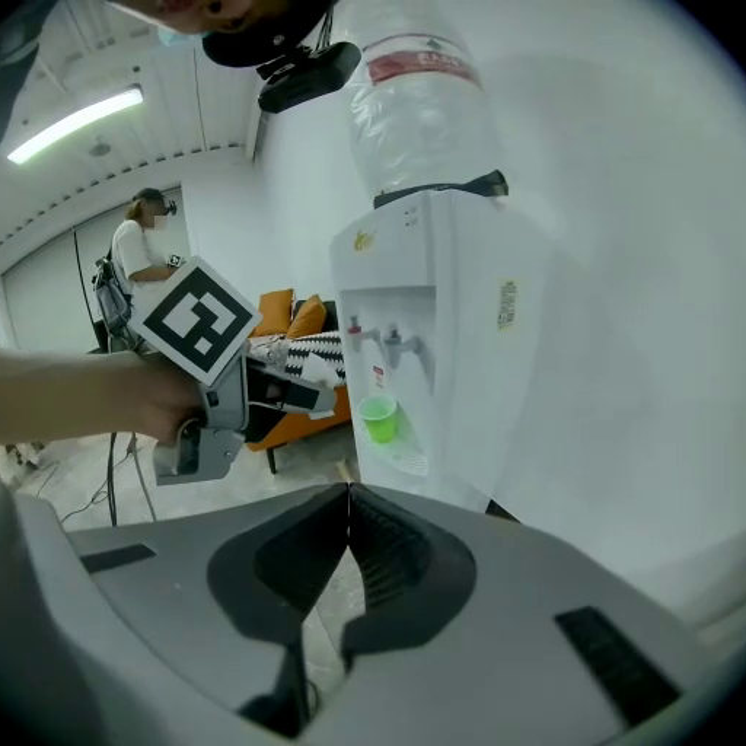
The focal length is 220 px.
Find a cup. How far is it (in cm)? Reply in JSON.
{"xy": [381, 421], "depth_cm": 37.7}
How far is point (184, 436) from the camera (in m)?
0.151
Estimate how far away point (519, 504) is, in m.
0.476
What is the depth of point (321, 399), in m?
0.222
